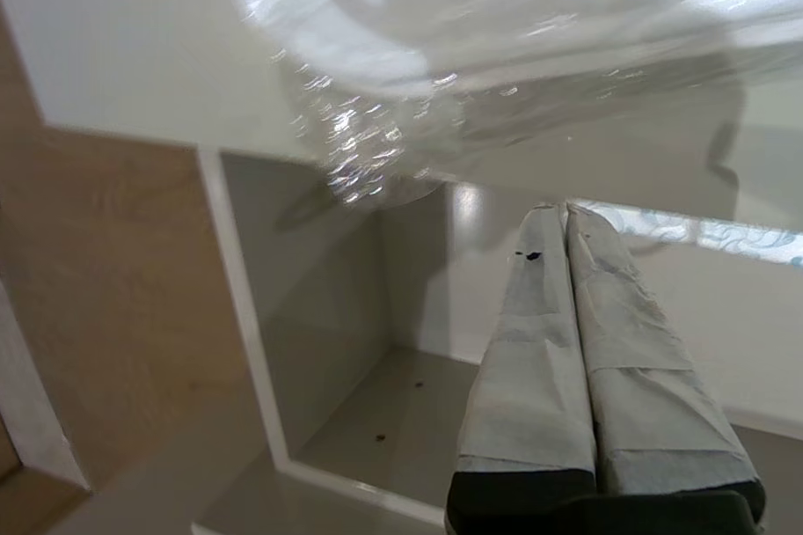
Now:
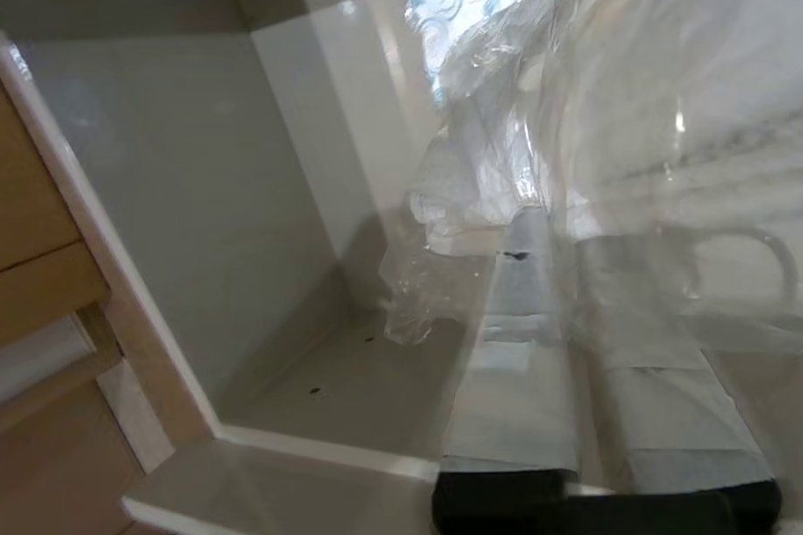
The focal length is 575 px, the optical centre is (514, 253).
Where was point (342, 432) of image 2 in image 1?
[420, 487]
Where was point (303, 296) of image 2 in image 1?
[358, 332]
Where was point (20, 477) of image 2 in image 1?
out of view
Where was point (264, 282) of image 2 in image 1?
[335, 323]
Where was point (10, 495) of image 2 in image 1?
out of view
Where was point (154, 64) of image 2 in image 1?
hidden
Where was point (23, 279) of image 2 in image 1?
out of view
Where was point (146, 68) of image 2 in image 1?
hidden
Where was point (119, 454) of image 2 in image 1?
out of view
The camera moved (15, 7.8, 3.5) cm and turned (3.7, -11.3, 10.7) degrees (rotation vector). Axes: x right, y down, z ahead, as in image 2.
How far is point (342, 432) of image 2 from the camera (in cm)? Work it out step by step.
In image 1: (420, 487)
Lens distortion: small
Without the rotation = (420, 487) rotated by (-3.7, 11.3, -10.7) degrees = (582, 533)
Disparity in x = 582 - 342 = 240 px
Pixels from centre = 582 - 514 = 68 px
Depth = (focal length × move right - pixels from centre × move ahead) / disparity = (575 × 15 - 68 × 3.5) / 240 = (8625 - 238) / 240 = 8387 / 240 = 34.9 cm
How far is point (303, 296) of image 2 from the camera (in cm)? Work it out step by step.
In image 1: (358, 332)
Lens distortion: small
Without the rotation = (358, 332) rotated by (-3.7, 11.3, -10.7) degrees = (494, 384)
Disparity in x = 494 - 303 = 191 px
Pixels from centre = 494 - 514 = -20 px
Depth = (focal length × move right - pixels from centre × move ahead) / disparity = (575 × 15 - (-20) × 3.5) / 191 = (8625 - (-70)) / 191 = 8695 / 191 = 45.5 cm
